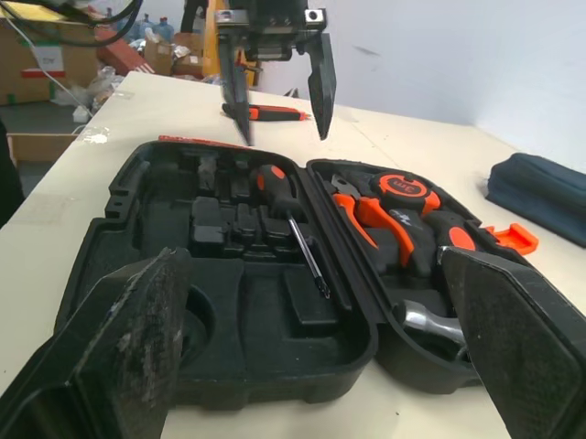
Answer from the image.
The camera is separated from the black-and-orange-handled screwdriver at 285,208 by 263 mm.
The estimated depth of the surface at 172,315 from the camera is 82 mm.
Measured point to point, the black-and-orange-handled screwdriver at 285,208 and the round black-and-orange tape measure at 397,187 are 128 mm apart.
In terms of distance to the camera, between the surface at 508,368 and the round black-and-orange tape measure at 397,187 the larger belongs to the round black-and-orange tape measure at 397,187.
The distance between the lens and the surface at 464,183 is 503 mm.
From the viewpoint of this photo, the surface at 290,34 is 275 mm away.
